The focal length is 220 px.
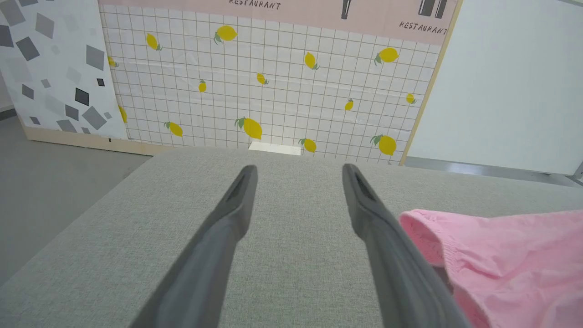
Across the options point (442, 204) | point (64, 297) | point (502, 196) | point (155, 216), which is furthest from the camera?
point (502, 196)

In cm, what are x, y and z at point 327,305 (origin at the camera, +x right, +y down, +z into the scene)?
(3.5, 13.9, 20.1)

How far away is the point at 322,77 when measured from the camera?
85.2 cm

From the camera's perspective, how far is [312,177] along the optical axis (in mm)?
387

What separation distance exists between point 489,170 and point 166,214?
5.098ft

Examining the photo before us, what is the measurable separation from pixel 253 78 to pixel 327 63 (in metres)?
0.288

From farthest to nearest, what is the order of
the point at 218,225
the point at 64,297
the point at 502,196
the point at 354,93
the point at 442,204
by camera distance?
the point at 354,93 → the point at 502,196 → the point at 442,204 → the point at 64,297 → the point at 218,225

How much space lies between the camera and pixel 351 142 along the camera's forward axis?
97.2cm

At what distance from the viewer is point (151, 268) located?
219mm

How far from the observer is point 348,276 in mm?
227

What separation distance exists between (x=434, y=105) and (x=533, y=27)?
488 millimetres

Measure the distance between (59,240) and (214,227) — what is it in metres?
0.308

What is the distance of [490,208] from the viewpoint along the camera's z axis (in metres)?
0.352

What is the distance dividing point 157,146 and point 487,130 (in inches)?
63.61

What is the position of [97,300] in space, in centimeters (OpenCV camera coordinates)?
(-17.2, 13.1, 19.0)

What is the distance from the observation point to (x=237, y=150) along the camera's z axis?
1.544ft

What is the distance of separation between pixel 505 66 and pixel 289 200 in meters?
1.239

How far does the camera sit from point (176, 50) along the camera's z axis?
82.8 cm

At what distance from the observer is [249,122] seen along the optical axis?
0.951m

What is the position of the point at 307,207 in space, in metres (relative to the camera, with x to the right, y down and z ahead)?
(0.025, 0.073, 0.314)

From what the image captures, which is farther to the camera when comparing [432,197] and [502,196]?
[502,196]

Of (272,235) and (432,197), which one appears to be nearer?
(272,235)

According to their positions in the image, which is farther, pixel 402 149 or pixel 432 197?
pixel 402 149
